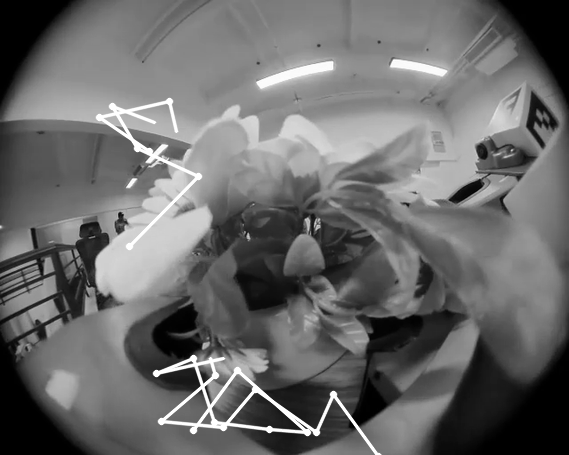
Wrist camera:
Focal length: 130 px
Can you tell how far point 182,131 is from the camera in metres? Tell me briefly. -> About 1.54m.
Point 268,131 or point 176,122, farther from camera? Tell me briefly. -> The farther one is point 268,131.
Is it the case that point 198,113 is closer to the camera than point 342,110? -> Yes
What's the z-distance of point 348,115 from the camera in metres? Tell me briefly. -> Roughly 2.38m from the viewpoint.
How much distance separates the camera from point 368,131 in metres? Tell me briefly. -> Approximately 2.35m.
